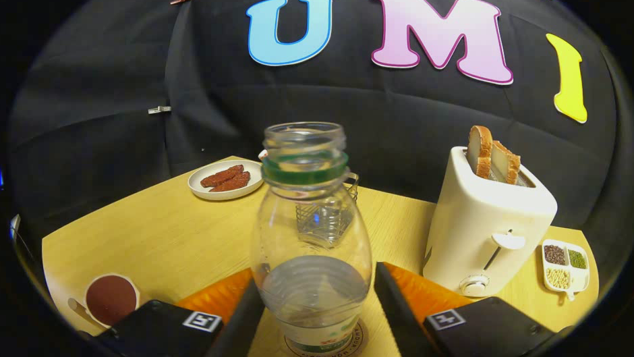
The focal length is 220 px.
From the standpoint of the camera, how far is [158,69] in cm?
72.0

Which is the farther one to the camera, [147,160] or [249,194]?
[147,160]

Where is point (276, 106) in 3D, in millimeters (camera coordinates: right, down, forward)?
(-125, -252, 641)

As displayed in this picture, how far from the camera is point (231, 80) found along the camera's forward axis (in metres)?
0.688

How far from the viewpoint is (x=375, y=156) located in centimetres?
55.4

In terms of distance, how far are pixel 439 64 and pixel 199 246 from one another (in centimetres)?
63.7

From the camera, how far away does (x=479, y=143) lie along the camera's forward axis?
0.207 metres

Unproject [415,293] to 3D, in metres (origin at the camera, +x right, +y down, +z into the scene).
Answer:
(0.051, 0.070, 0.093)

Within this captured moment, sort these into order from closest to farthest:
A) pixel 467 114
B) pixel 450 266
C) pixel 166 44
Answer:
pixel 450 266 → pixel 467 114 → pixel 166 44

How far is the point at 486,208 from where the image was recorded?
0.147 metres

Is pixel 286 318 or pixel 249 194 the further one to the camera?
pixel 249 194

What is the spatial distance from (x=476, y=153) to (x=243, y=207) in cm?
42.0

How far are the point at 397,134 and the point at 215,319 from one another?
53.3 centimetres

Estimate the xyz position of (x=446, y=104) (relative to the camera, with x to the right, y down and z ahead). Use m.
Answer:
(0.293, -0.195, 0.416)

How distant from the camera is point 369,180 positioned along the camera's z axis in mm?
591

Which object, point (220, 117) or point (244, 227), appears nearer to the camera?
point (244, 227)

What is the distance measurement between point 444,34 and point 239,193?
2.090 feet

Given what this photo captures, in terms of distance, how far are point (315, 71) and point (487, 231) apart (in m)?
0.567

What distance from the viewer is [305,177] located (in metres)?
0.085

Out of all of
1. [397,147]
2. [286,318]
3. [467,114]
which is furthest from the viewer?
[397,147]

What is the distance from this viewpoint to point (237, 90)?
2.272 ft

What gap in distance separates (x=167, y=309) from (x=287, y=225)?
76 millimetres

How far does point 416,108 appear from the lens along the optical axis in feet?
1.492
